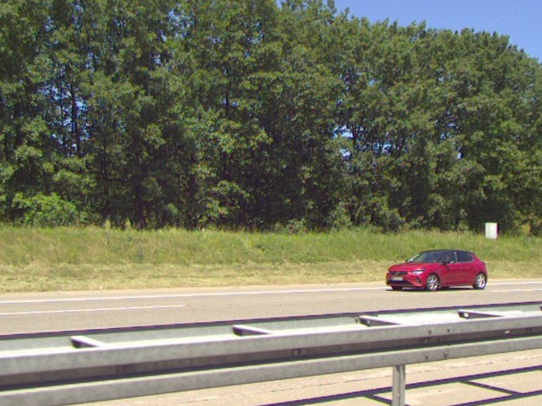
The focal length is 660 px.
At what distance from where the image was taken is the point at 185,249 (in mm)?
28352

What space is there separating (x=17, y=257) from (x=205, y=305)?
11.8 m

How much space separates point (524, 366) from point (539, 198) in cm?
7186

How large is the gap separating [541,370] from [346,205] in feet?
166

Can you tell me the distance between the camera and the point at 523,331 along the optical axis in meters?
6.12

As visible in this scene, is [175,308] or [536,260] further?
[536,260]

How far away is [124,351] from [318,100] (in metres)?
45.4

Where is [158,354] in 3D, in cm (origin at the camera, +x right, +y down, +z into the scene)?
(-67, 86, 385)

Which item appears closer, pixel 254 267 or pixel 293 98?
pixel 254 267

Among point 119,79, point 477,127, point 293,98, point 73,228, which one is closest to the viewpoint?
point 73,228

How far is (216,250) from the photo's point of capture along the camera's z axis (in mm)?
28984

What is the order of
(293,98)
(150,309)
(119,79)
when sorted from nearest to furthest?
(150,309) → (119,79) → (293,98)

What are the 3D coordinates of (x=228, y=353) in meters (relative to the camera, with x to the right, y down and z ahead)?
(-0.29, 0.95, 4.28)

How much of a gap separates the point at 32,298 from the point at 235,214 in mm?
34023

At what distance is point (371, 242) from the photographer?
35.1m

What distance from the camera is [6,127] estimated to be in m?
34.1

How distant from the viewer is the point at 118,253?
2612 cm

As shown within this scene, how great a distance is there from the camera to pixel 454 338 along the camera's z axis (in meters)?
5.57

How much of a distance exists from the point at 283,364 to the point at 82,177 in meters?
34.0

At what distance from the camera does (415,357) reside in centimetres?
522

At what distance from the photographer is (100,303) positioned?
1502cm

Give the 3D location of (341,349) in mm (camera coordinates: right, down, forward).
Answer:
(504, 1037, 4921)

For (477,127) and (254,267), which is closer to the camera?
(254,267)
